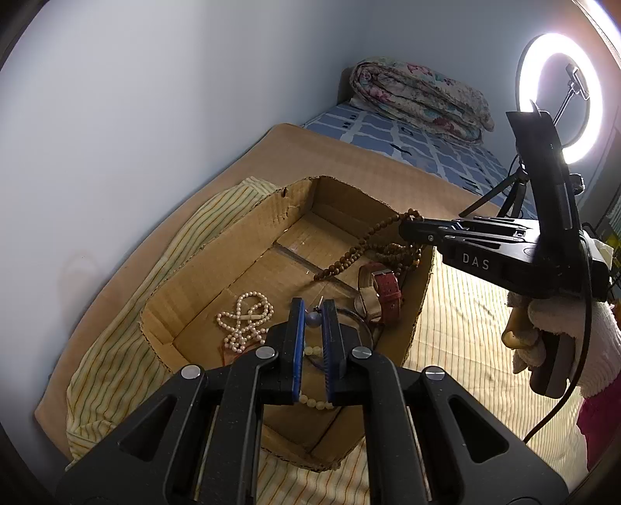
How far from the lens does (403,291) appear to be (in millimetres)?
244

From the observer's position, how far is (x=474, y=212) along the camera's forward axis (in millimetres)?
454

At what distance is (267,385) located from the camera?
6.6 cm

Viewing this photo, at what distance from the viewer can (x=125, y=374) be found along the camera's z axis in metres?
0.141

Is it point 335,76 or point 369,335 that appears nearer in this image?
point 369,335

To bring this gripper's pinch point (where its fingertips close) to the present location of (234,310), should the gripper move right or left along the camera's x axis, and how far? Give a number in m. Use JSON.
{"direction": "left", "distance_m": 0.071}

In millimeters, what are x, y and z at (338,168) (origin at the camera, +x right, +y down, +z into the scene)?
(52, -151, 452)

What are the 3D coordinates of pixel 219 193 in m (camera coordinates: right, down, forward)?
(-0.135, -0.076, 0.326)

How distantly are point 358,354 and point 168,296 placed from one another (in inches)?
5.93

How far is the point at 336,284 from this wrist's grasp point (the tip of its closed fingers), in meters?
0.124

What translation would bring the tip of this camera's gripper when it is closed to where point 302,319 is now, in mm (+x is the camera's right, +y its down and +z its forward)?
(-4, -2, -29)

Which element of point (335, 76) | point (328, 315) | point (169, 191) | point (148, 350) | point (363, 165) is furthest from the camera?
point (335, 76)

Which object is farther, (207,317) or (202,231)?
(202,231)

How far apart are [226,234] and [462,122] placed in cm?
117.5

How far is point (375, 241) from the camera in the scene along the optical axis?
0.288m

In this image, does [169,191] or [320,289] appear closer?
[320,289]

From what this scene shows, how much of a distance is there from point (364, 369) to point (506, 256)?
0.304 feet

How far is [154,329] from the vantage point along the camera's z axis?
0.479 ft

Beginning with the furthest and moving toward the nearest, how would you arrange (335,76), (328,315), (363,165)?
(335,76), (363,165), (328,315)

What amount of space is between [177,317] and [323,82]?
0.844 metres

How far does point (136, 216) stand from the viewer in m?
0.242

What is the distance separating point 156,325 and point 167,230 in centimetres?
15.6

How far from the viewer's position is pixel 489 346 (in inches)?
8.71

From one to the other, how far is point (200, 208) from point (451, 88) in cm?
110.9

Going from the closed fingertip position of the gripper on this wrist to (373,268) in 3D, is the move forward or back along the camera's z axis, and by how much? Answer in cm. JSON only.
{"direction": "forward", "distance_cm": 8.4}

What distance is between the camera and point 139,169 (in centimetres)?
22.0

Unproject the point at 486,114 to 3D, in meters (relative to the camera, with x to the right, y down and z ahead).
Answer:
(0.799, -0.602, 0.753)
